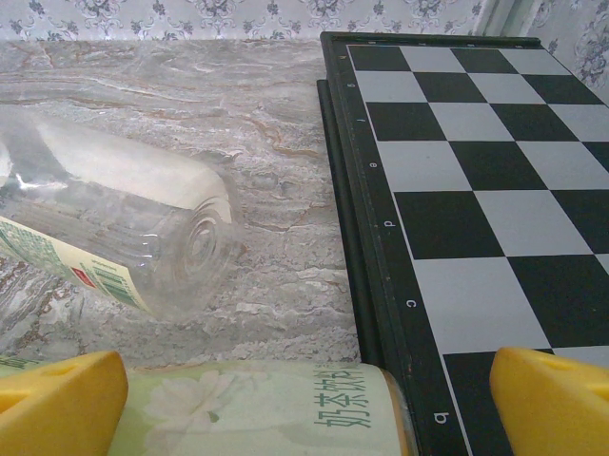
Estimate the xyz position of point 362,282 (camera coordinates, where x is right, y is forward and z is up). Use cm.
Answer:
(2.6, 17.0, -2.5)

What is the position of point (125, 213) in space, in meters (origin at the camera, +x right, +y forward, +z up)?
(-0.067, 0.138, 0.006)

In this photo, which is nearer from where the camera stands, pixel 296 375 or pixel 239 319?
pixel 296 375

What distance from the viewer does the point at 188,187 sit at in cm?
14.2

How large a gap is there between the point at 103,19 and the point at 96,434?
0.425 meters

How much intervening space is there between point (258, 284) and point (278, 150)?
0.355 feet

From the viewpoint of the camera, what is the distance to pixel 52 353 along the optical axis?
160 millimetres

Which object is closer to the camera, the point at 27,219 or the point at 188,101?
the point at 27,219

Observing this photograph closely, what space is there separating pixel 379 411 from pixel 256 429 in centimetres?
3.0

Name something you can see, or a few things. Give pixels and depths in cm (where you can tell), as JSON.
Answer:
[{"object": "clear bottle", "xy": [125, 238]}, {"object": "pale-green-labelled bottle", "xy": [267, 413], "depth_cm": 9.1}]

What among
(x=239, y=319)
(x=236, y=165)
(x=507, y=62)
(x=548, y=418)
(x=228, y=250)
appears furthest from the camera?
(x=507, y=62)

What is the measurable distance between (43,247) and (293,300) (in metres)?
0.107

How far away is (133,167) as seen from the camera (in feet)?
0.491

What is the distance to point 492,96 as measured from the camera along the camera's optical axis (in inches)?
9.46

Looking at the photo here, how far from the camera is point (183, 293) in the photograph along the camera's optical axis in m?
0.156

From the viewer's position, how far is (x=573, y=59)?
0.347 metres

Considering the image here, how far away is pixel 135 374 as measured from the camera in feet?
0.337

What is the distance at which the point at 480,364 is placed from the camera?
12.5 cm
